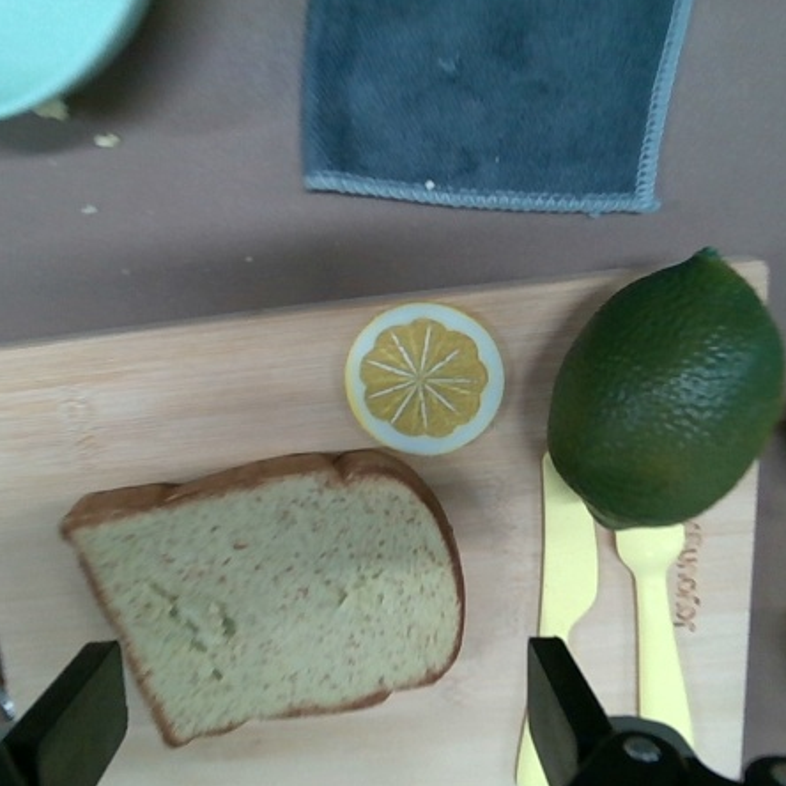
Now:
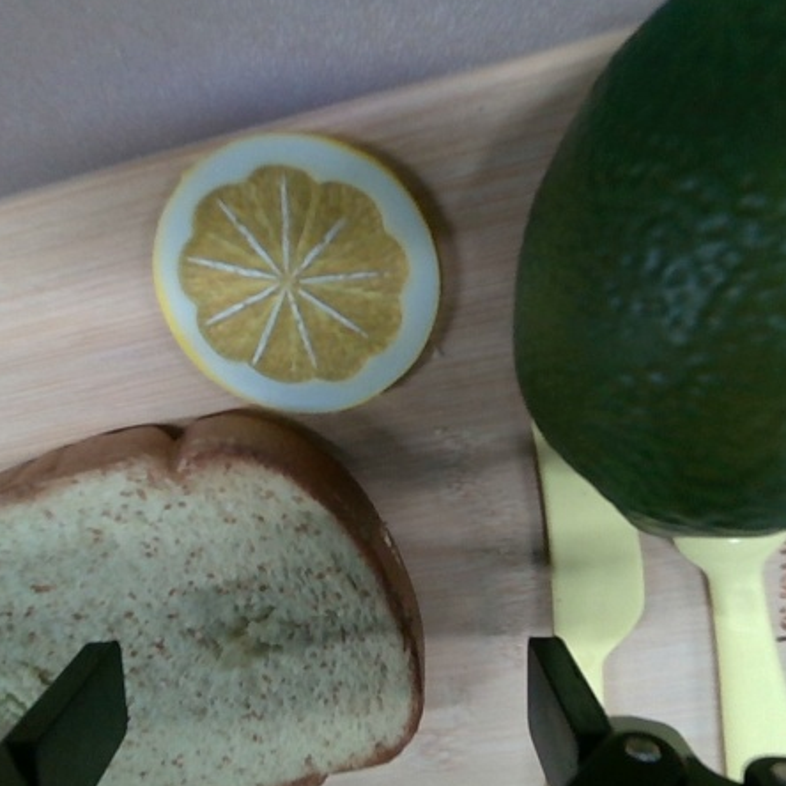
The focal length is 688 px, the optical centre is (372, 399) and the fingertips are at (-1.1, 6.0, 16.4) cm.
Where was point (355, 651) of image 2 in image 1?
[427, 602]
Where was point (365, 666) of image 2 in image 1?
[432, 613]
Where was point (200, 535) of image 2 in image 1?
[350, 520]
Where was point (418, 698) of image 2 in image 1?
[459, 637]
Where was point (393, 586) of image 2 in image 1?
[456, 562]
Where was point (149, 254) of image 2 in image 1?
[344, 355]
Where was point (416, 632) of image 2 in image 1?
[464, 595]
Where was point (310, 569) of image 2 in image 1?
[410, 546]
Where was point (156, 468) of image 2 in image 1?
[333, 476]
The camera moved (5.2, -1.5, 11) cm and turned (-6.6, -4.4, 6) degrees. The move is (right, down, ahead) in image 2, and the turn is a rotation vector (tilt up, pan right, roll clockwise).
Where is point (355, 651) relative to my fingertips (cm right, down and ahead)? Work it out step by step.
In image 1: (427, 602)
Lens distortion: small
Without the rotation = (427, 602) rotated by (6.6, 4.4, -6) degrees = (495, 511)
Disparity in x = 495 - 355 = 140 px
Pixels from centre = 495 - 372 = 123 px
Depth = (focal length * move right - pixels from centre * move ahead) / disparity = (688 * 5.2 - 123 * 11) / 140 = (3577.6 - 1353) / 140 = 2224.6 / 140 = 15.9 cm
Right of the camera = (x - centre x) * depth / focal length = (355 - 372) * 15.9 / 688 = -0.4 cm
Down from the camera = (y - centre y) * depth / focal length = (651 - 399) * 15.9 / 688 = 5.8 cm
From the fingertips = (right, down, depth) - fingertips = (-0.4, 5.8, 15.9) - (-1.1, 6.0, 16.4) = (0.7, -0.2, -0.5) cm
Between the fingers? yes
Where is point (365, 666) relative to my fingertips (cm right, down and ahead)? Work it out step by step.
In image 1: (432, 613)
Lens distortion: small
Without the rotation = (432, 613) rotated by (6.6, 4.4, -6) degrees = (501, 521)
Disparity in y = 521 - 666 = -145 px
Pixels from centre = 521 - 399 = 122 px
Depth = (focal length * move down - pixels from centre * move ahead) / disparity = (688 * (-1.5) - 122 * 11) / (-145) = (-1032 - 1342) / (-145) = -2374 / (-145) = 16.4 cm
Right of the camera = (x - centre x) * depth / focal length = (365 - 372) * 16.4 / 688 = -0.2 cm
Down from the camera = (y - centre y) * depth / focal length = (666 - 399) * 16.4 / 688 = 6.4 cm
From the fingertips = (right, down, depth) - fingertips = (-0.2, 6.4, 16.4) - (-1.1, 6.0, 16.4) = (0.9, 0.4, 0.0) cm
Between the fingers? yes
